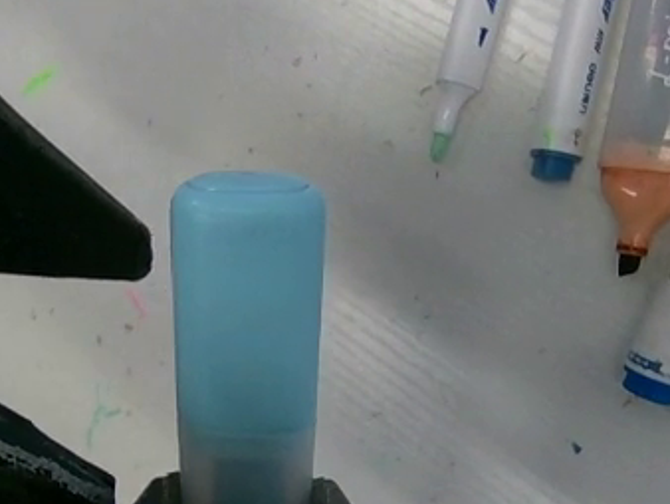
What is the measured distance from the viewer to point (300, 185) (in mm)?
119

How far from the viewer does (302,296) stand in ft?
0.389

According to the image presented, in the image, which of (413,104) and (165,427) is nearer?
(413,104)

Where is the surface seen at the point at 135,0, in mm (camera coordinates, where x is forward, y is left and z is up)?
(281, 71, 88)

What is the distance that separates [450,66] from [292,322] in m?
0.121

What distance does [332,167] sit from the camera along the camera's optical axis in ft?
0.804

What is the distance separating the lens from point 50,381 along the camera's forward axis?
30.0cm

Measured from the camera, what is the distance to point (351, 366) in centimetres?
24.1

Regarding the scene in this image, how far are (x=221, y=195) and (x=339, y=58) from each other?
0.141 m

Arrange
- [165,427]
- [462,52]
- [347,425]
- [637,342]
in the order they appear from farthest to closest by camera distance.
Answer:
[165,427]
[347,425]
[462,52]
[637,342]

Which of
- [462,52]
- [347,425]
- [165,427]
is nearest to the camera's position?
[462,52]

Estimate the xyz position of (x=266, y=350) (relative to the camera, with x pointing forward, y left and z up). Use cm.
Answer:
(12.0, 1.1, -1.5)

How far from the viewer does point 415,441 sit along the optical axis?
231 millimetres

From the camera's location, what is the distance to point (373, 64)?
0.786 feet

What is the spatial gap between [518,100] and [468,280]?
50 mm

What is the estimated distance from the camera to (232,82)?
26.2 centimetres

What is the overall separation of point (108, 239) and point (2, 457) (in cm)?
7.5

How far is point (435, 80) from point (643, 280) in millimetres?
79

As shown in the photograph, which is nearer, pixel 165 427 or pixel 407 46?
pixel 407 46

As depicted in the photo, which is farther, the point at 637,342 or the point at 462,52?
the point at 462,52

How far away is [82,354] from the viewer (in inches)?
11.49

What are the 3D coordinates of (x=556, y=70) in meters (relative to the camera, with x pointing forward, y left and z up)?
(0.207, -0.055, 0.045)

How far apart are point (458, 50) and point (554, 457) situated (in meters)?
0.112
